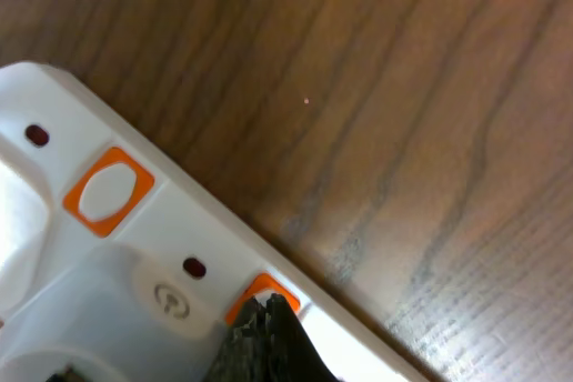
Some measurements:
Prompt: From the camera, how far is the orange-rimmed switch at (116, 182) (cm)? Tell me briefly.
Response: The orange-rimmed switch at (116, 182) is at a depth of 9.9 cm.

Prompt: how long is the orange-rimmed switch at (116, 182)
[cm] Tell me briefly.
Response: The true length of the orange-rimmed switch at (116, 182), not its pixel size, is 2.2 cm.

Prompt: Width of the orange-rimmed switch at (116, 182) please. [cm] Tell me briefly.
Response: Side to side, the width of the orange-rimmed switch at (116, 182) is about 1.6 cm.

